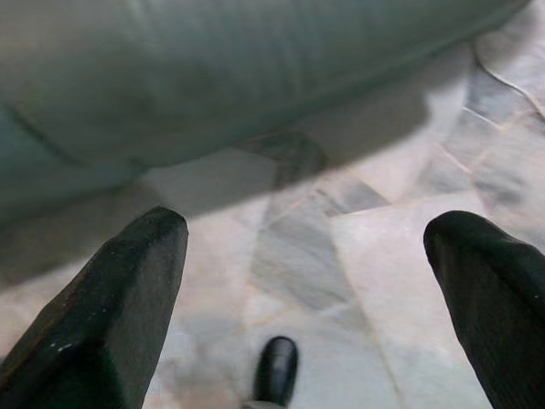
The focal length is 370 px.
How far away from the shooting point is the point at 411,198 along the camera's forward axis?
702 mm

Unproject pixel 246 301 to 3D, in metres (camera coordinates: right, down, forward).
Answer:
(-0.047, 0.176, 0.674)

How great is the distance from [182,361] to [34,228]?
488 mm

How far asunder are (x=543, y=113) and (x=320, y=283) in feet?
1.853

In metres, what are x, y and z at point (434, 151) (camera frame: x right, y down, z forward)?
(0.321, -0.105, 0.724)

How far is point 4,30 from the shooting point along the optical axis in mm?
293

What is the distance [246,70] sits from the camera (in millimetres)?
343

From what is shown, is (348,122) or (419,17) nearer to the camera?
(419,17)

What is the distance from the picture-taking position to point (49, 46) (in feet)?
0.971

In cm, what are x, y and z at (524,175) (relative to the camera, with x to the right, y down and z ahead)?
(48.5, -5.6, 70.2)

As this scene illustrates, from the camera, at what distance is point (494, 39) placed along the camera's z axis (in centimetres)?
78.3

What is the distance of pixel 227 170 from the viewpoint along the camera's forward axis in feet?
2.417

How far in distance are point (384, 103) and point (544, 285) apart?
75.8 cm

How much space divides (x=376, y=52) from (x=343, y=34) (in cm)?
4.7

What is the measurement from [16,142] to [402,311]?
61.8cm

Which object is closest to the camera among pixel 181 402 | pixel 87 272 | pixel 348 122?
pixel 87 272

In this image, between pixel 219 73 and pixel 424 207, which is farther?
pixel 424 207

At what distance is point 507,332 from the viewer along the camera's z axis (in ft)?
0.222

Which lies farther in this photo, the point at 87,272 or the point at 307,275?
the point at 307,275

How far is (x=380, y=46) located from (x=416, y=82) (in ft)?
1.533

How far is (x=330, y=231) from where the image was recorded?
0.693 m

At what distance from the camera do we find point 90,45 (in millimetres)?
299

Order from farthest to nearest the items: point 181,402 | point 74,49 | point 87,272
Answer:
point 181,402, point 74,49, point 87,272
